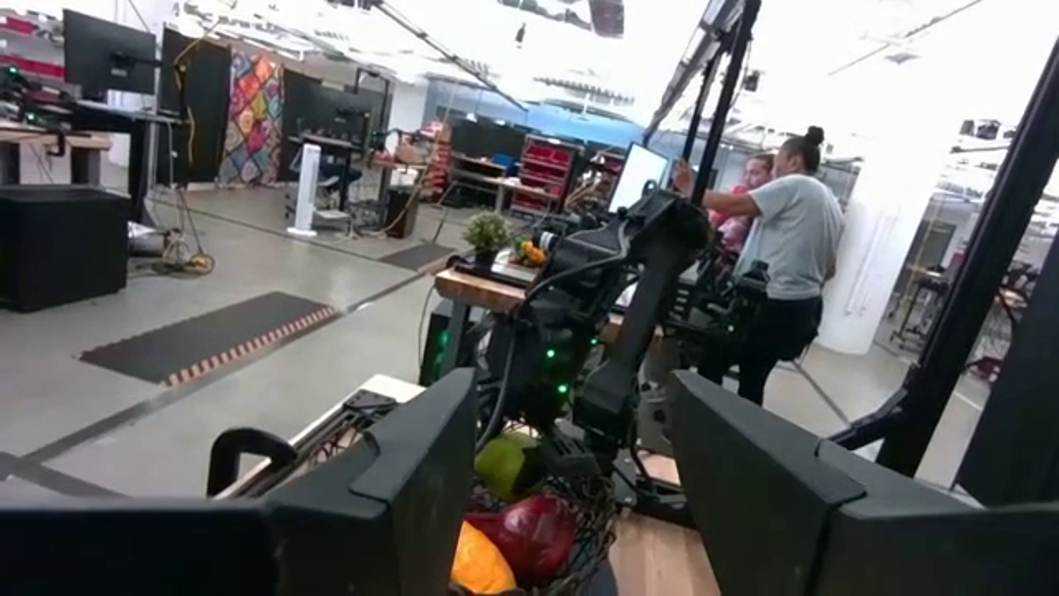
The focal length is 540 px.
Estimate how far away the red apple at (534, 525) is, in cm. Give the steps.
Real size ≈ 7.7 cm
Edge pixels: (503, 552), (563, 502)
Apparent size = √((563 − 503)² + (552 − 502)²) = 78 px
Distance from the camera = focal length × real size ÷ apparent size = 540 × 7.7 ÷ 78 = 53.3 cm
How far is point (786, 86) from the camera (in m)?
5.036
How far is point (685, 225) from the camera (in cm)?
58.7
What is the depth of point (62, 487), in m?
1.650
